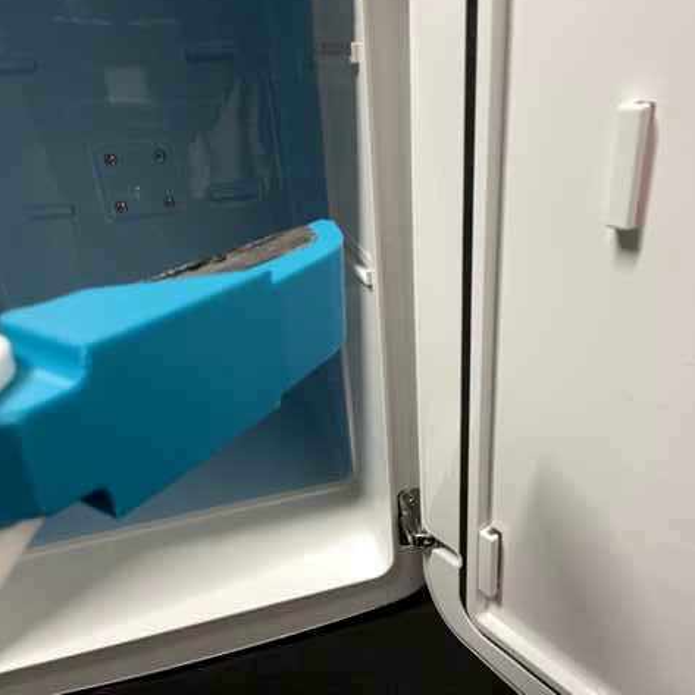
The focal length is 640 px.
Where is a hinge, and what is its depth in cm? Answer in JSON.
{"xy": [412, 532], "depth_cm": 31.7}
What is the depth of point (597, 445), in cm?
22.1
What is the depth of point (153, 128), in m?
0.407
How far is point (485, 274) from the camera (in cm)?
23.0
